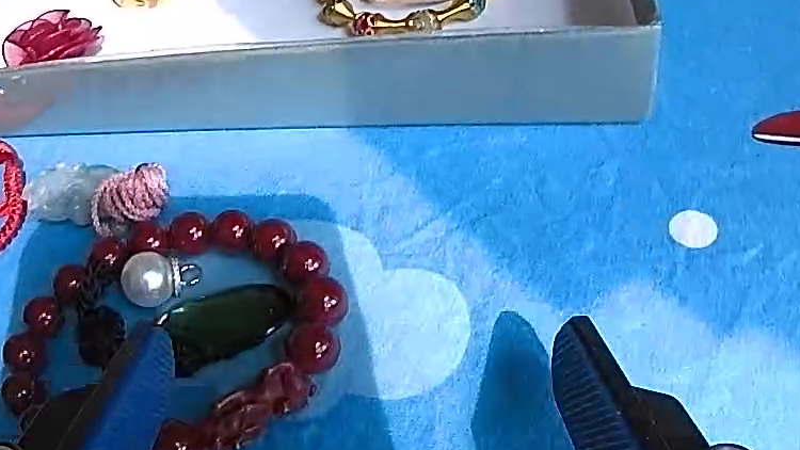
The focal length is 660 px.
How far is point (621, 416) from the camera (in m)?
0.08
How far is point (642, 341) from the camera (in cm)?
12.8
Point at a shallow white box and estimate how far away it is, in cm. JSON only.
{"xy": [569, 42], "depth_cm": 16.1}
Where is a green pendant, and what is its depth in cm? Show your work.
Location: (212, 326)
Edge pixels: (215, 292), (241, 352)
Apparent span = √((241 - 215)² + (352 - 292)²) = 65 px
Physical span ≈ 1.5 cm
Distance = focal length × physical span / apparent span = 660 × 1.5 / 65 = 15.2 cm
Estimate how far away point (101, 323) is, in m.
0.15
